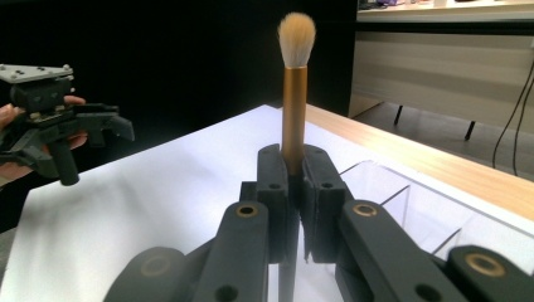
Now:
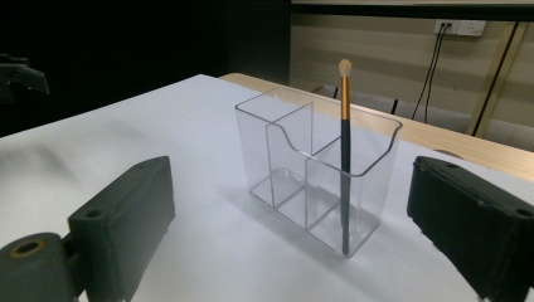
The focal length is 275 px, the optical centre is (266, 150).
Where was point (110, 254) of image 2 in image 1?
on the gripper
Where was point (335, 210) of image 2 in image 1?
out of view
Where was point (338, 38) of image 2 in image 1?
[407, 54]
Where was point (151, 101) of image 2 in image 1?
[219, 134]
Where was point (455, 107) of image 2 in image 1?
out of view
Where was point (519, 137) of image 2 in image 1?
out of view
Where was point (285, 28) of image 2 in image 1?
[349, 46]
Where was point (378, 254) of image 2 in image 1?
out of view
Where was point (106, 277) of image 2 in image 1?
on the gripper
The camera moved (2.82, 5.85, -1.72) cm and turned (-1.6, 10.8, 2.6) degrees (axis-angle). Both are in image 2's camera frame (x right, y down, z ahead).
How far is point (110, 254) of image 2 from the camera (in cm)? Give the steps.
In image 1: it moves with the camera, so can't triangulate
Estimated depth ≈ 5.9 cm
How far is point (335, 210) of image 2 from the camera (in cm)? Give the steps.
In image 1: out of view, so can't triangulate
Estimated depth ≈ 20.0 cm
